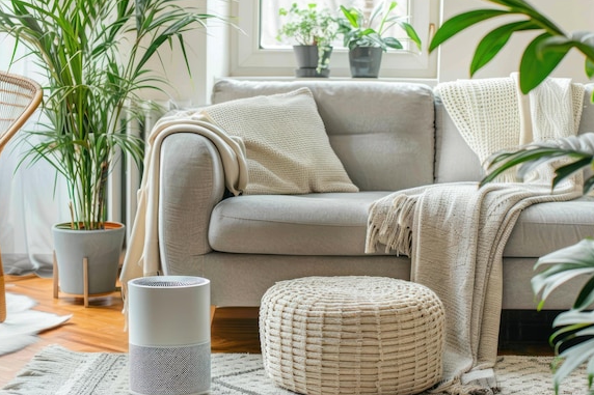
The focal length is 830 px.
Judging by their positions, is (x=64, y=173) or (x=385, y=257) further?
(x=64, y=173)

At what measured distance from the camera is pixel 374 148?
10.1 feet

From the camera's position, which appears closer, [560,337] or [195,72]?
[560,337]

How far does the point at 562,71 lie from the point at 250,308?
5.47ft

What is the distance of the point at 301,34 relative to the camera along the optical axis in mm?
3759

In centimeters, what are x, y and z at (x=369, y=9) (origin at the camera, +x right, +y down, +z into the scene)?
(34, -88, 390)

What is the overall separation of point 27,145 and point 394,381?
2316mm

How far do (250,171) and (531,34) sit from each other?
1.57 m

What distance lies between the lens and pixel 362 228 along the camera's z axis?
93.0 inches

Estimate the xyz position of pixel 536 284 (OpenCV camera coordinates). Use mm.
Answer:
(234, 85, 811)

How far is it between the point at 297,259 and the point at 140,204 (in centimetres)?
53

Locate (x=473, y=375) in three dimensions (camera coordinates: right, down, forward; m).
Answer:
(0.45, 0.45, 2.11)

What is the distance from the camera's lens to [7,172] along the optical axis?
3645mm

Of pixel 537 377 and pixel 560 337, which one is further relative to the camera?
pixel 560 337

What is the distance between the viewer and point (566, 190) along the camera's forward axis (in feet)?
8.55

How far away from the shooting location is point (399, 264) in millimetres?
2402

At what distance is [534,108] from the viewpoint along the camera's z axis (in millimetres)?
2918

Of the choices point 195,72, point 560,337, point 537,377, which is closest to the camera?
point 537,377

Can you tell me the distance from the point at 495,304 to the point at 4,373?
1.33 m

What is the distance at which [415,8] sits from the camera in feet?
12.7

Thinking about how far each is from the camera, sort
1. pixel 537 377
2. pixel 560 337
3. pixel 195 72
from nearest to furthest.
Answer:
pixel 537 377
pixel 560 337
pixel 195 72

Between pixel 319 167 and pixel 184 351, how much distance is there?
1174 millimetres

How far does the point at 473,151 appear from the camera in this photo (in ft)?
9.92
